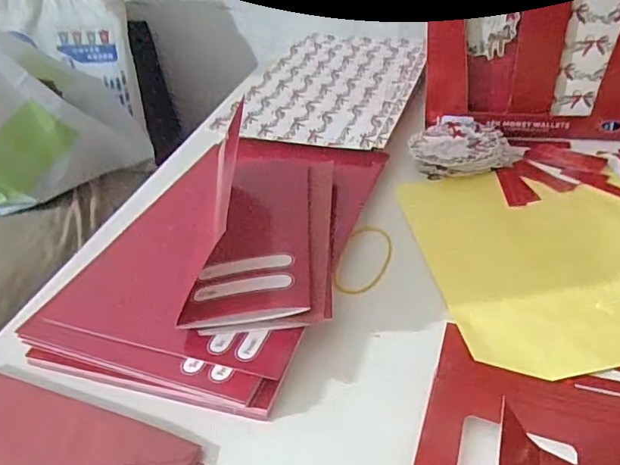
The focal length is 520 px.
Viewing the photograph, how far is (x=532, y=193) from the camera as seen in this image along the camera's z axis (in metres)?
0.44

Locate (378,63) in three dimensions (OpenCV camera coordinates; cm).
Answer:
(8.3, -20.5, 63.3)

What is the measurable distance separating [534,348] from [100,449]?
0.857 feet

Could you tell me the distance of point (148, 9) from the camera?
0.83 m

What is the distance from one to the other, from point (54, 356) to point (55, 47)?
1.933 feet

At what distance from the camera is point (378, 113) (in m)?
0.54

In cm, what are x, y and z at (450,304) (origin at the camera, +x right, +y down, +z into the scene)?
(9.7, 5.0, 35.4)

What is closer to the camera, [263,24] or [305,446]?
[305,446]

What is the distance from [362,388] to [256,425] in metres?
0.07

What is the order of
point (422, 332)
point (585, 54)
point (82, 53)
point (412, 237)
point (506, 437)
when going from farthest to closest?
1. point (82, 53)
2. point (585, 54)
3. point (412, 237)
4. point (422, 332)
5. point (506, 437)

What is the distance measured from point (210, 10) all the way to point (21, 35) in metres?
0.26

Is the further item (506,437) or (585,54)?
(585,54)

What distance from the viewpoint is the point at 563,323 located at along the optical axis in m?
0.33

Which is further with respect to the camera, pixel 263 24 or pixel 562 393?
pixel 263 24

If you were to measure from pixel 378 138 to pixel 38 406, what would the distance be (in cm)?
34.1

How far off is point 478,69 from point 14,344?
1.448 feet

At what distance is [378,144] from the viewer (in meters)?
0.48

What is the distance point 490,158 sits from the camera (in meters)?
0.46

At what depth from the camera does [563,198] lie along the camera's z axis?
429mm

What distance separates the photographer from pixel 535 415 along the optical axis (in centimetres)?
28.0

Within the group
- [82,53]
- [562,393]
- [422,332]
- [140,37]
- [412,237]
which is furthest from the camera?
[140,37]

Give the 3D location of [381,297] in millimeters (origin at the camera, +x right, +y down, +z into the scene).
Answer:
(51, 46, 370)

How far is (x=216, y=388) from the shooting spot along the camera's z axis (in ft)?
1.03
